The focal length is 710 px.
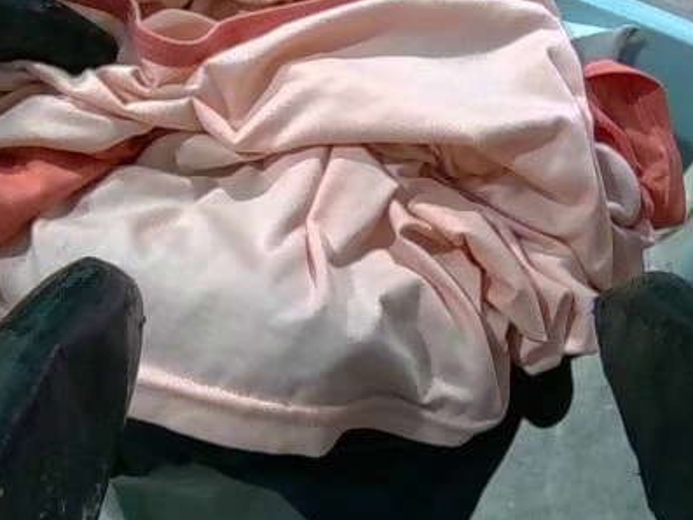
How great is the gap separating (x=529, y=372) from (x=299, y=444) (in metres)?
0.09

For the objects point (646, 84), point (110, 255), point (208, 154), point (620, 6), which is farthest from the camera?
point (620, 6)

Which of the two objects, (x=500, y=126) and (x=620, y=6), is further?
(x=620, y=6)

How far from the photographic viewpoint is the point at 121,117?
267 millimetres

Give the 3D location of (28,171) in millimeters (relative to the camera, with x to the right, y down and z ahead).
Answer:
(-120, -33, 259)

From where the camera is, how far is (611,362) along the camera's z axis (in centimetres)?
10.3

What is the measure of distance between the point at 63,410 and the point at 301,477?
191mm

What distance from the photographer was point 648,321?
9.2cm

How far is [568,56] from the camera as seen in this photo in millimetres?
299

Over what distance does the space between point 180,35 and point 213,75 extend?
29 millimetres

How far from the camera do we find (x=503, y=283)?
10.21 inches

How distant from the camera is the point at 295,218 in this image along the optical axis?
256 millimetres

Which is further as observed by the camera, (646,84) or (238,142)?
(646,84)

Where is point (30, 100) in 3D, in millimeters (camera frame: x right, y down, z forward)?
(-120, -61, 261)

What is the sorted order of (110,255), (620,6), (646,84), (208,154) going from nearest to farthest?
(110,255), (208,154), (646,84), (620,6)

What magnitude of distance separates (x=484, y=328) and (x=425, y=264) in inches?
1.28

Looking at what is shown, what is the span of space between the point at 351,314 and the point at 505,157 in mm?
86

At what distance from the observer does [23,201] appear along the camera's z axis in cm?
25.6

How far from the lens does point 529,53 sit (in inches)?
11.76

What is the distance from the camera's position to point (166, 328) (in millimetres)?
225

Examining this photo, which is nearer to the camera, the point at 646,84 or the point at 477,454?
the point at 477,454

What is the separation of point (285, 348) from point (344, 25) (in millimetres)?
143

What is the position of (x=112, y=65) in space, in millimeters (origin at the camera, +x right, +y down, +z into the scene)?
(-96, -79, 282)
